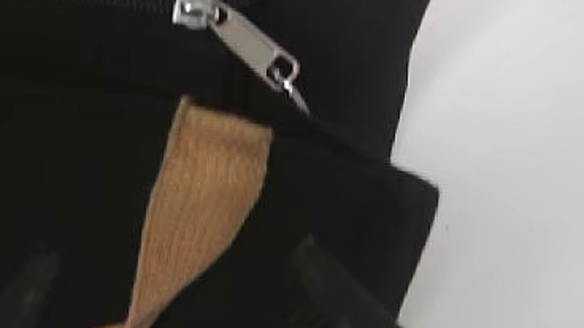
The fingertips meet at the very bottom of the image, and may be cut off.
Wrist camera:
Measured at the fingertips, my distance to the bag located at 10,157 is 9.5 centimeters.
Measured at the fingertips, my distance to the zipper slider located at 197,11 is 8.4 centimeters.
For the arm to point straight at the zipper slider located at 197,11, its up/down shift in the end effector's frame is 2.8 centimeters up.
